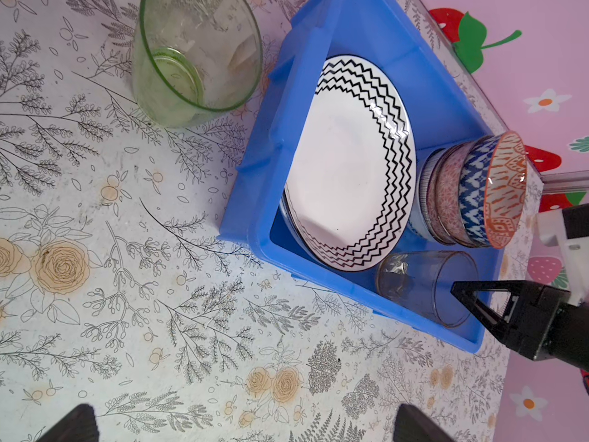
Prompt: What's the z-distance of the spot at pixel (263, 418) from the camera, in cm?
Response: about 33.2 cm

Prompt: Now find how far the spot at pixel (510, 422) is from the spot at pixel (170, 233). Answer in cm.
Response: about 85.9 cm

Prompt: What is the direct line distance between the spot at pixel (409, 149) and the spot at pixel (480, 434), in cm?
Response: about 59.9 cm

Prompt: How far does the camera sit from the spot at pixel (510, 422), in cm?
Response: about 74.1 cm

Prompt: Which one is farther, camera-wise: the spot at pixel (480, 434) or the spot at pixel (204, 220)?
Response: the spot at pixel (480, 434)

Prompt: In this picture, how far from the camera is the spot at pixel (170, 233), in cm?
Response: about 26.9 cm

